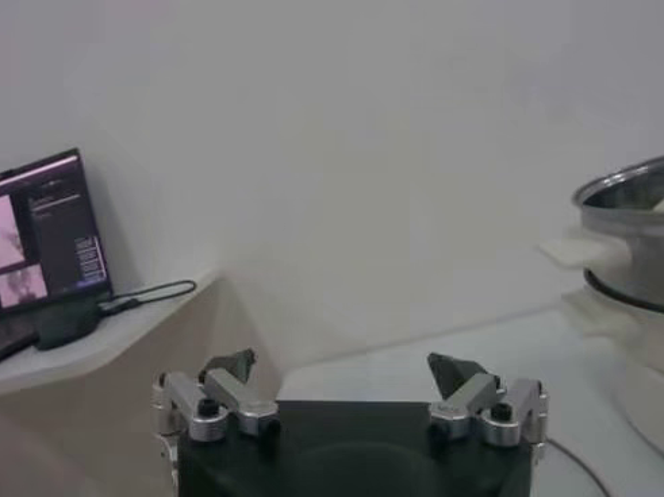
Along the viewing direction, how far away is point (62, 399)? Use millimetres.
844 millimetres
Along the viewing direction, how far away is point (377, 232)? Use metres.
0.716 metres
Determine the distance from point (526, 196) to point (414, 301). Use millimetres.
237 millimetres
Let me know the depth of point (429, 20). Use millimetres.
650 millimetres
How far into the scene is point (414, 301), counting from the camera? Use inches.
28.7 inches
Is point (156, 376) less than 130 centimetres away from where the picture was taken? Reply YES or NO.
YES
